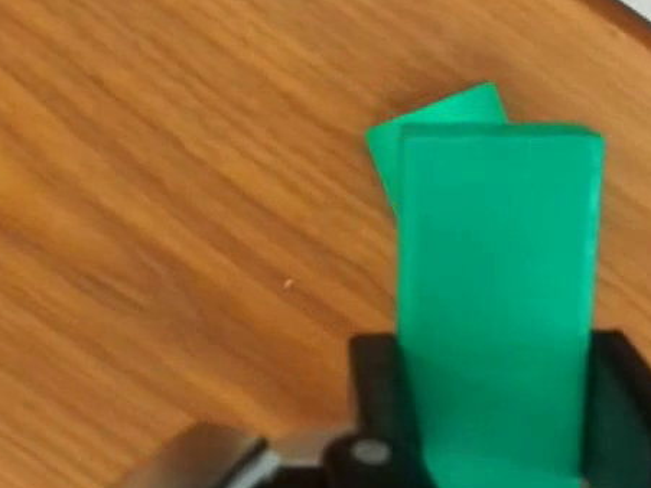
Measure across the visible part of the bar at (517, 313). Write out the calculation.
Actual size: about 3.0 cm
Opposite edges: (395, 306), (593, 318)
Size in the image = sqrt((593 - 395)^2 + (318 - 306)^2) = 198 px
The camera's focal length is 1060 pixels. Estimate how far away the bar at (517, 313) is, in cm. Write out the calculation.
Depth = focal length * actual size / size in the image = 1060 * 3.0 / 198 = 16.1 cm
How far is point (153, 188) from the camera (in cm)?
30.3
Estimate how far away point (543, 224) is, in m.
0.159
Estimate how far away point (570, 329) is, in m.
0.162
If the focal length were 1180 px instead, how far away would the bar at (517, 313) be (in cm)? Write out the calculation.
Depth = focal length * actual size / size in the image = 1180 * 3.0 / 198 = 17.9 cm
